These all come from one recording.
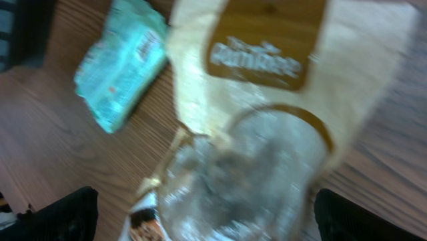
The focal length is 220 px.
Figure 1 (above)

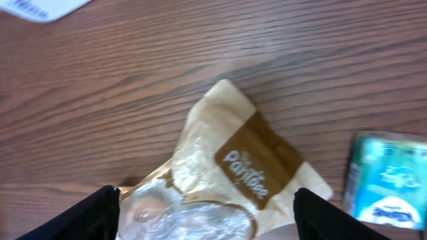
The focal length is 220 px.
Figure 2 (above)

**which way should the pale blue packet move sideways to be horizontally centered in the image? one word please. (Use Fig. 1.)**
right

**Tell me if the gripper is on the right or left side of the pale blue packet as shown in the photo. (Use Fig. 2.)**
left

